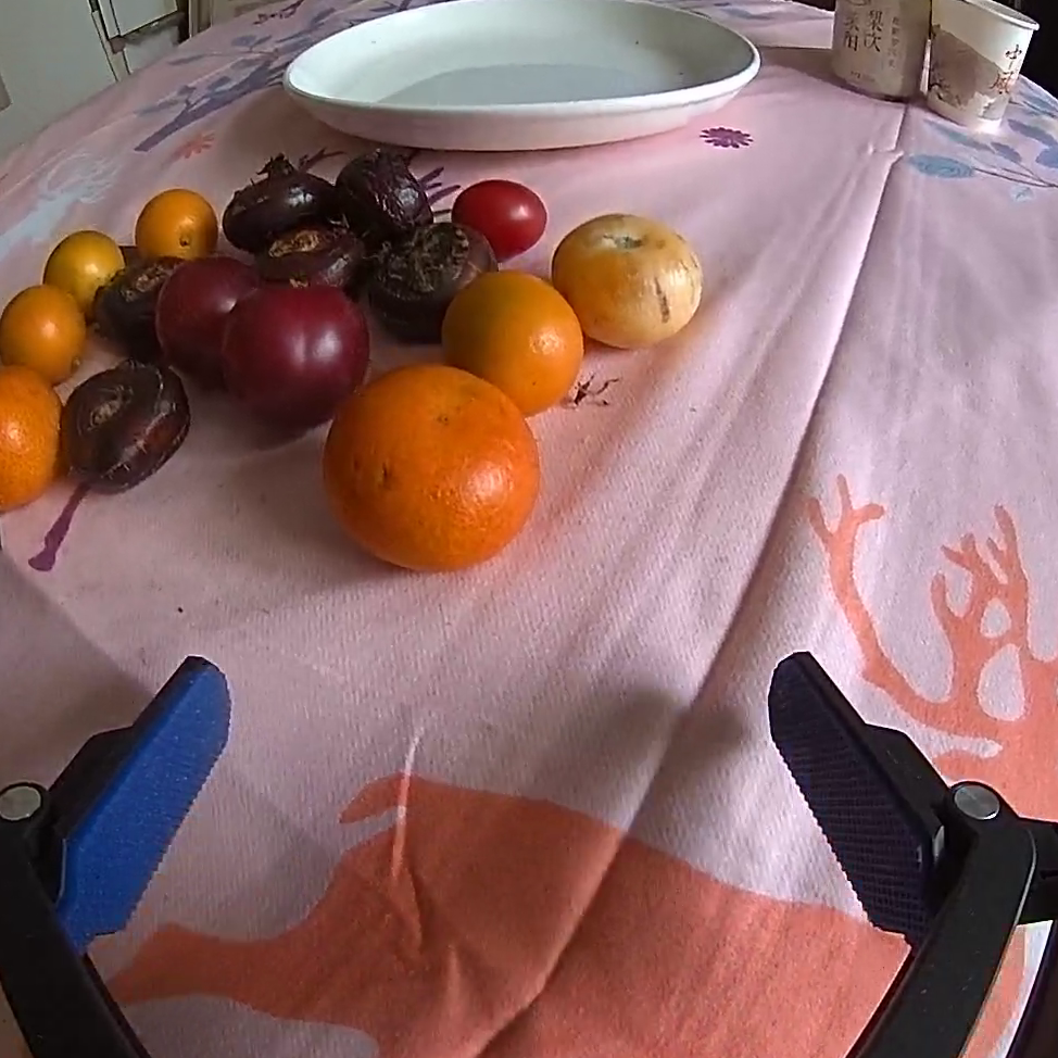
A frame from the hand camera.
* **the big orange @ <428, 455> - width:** 1.8 inches
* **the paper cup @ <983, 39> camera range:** 9.8 inches
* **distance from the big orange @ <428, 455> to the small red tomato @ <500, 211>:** 4.7 inches
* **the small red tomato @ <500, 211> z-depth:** 8.3 inches
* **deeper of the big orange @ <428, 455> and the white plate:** the white plate
